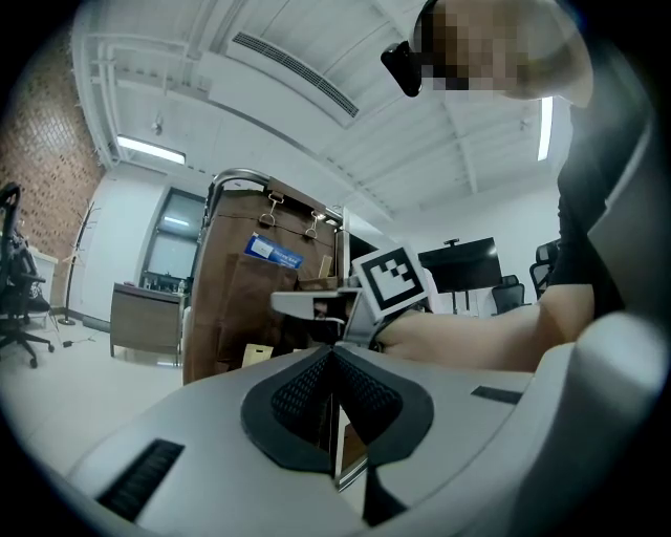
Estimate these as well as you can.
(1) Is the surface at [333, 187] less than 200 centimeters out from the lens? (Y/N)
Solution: N.
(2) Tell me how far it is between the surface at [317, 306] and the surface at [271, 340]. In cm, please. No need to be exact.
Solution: ~16 centimeters
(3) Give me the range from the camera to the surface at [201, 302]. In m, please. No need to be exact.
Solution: About 0.21 meters from the camera.
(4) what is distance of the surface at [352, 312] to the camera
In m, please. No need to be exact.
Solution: Looks like 0.15 meters.
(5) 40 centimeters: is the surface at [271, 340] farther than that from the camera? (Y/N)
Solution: N.
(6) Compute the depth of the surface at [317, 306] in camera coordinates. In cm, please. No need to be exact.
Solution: Looks like 17 centimeters.
